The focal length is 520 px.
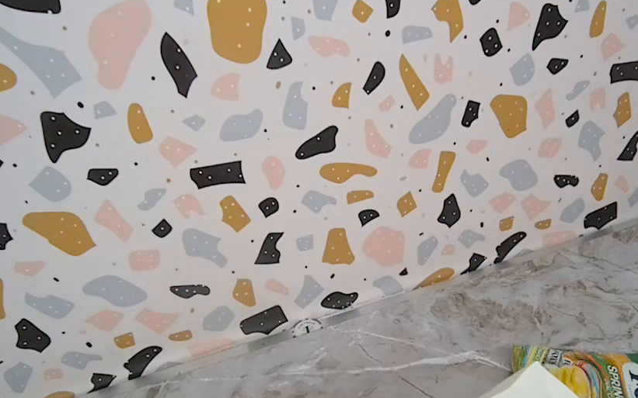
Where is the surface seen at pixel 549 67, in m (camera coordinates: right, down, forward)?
(0.266, -0.136, 0.610)

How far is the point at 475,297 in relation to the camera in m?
0.64

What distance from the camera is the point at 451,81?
0.59 metres

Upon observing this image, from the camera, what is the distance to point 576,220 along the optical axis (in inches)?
28.55

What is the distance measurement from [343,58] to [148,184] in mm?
225

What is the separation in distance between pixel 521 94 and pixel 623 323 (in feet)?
0.91

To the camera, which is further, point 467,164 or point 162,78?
point 467,164

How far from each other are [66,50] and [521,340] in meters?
0.52

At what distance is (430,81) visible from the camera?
57.9 centimetres

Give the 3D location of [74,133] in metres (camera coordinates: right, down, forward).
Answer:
(-0.216, -0.049, 0.506)

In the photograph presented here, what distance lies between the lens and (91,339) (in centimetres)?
59.6

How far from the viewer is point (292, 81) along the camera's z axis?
0.54 m

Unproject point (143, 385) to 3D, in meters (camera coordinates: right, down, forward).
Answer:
(-0.204, 0.207, 0.603)

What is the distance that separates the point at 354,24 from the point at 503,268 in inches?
14.22

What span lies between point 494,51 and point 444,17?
0.243 ft

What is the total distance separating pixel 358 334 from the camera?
24.05 inches

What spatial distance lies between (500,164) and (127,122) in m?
0.42

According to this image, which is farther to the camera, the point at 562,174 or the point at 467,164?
the point at 562,174

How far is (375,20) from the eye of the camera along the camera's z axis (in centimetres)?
53.8

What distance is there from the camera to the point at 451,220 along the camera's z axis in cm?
66.6

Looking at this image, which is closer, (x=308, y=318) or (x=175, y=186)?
(x=175, y=186)

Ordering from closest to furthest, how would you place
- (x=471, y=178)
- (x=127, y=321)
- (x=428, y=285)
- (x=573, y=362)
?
(x=573, y=362), (x=127, y=321), (x=471, y=178), (x=428, y=285)

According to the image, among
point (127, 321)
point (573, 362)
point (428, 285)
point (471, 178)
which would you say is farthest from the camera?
point (428, 285)
